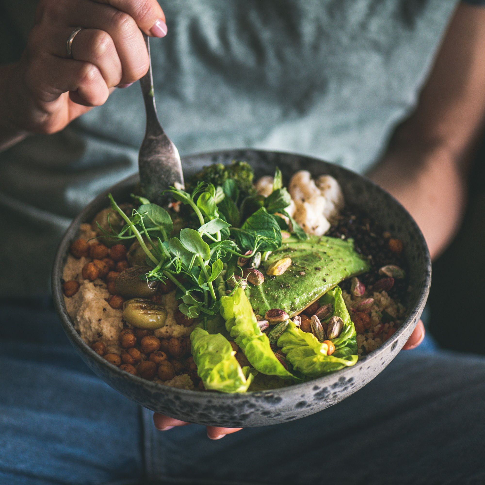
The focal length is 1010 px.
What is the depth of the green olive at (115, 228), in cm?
57.9
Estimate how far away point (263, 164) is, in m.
0.540
